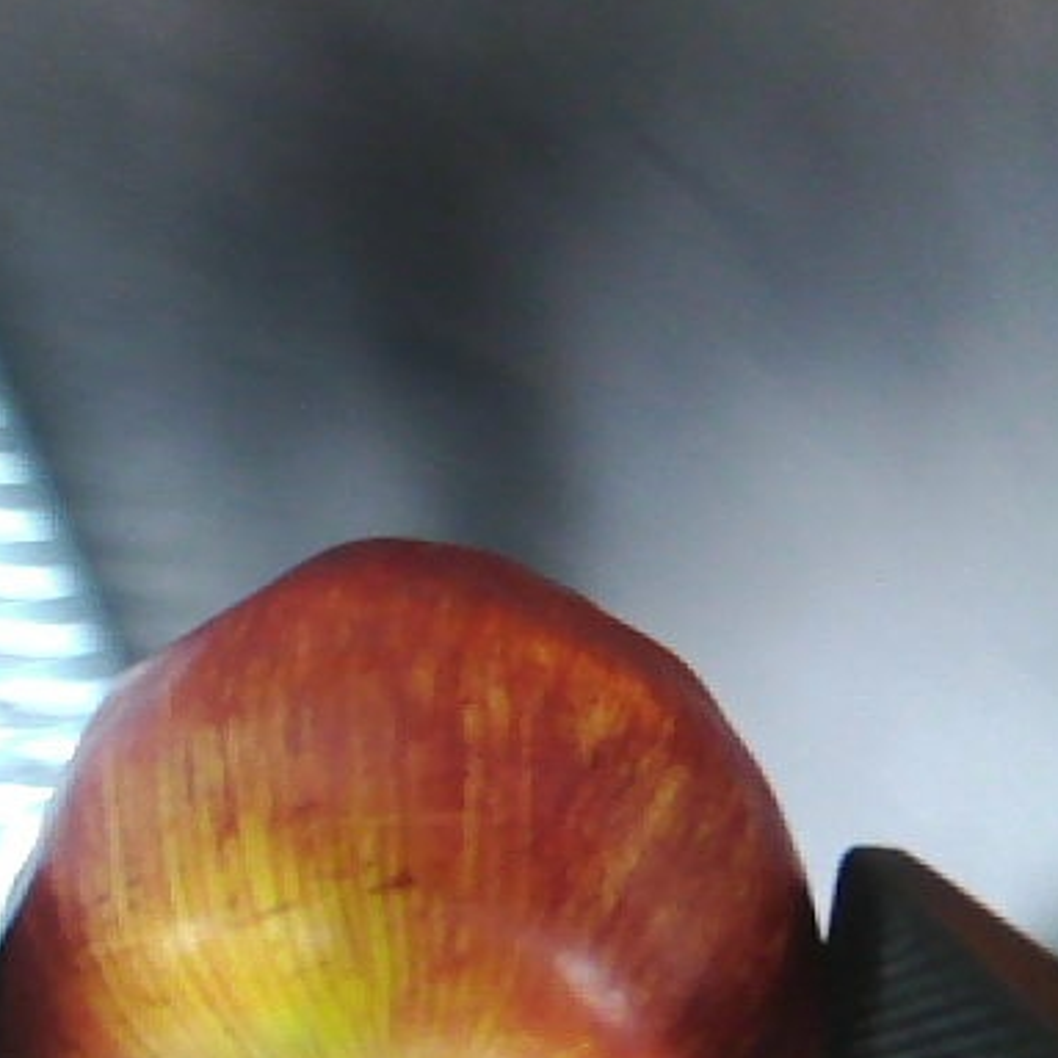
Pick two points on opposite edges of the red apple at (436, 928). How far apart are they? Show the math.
Physical size ≈ 6.7 cm
Opposite edges: (9, 928), (813, 928)
Apparent size = 813 - 9 = 804 px
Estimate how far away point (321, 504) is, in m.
0.291
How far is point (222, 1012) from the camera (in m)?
0.094
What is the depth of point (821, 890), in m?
0.289
